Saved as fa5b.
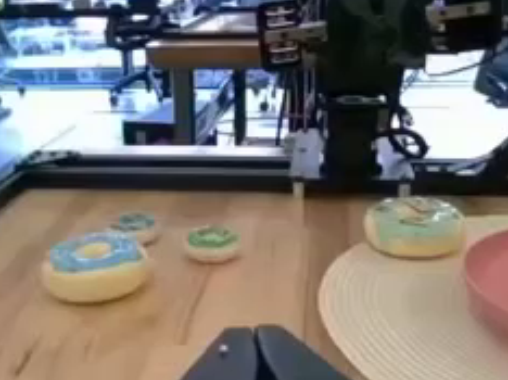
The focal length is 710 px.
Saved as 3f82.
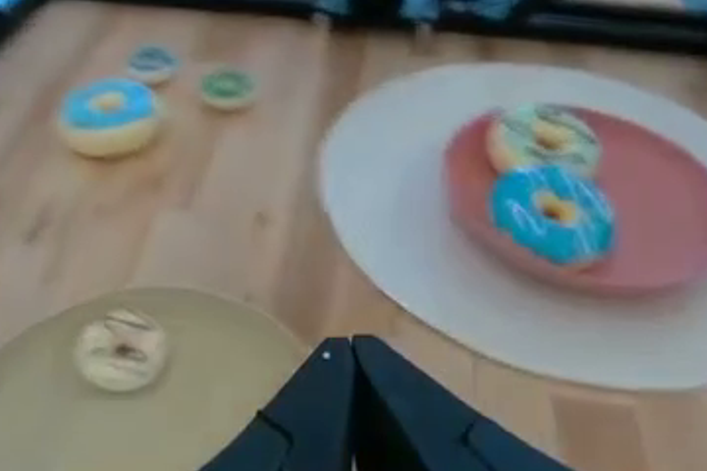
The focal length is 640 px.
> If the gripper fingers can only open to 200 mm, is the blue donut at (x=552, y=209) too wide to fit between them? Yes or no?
no
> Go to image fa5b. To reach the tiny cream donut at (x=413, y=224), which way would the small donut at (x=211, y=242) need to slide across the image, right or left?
right
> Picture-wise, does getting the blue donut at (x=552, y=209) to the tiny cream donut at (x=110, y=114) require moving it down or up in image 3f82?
up
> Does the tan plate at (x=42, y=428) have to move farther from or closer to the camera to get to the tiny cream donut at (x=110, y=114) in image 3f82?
farther
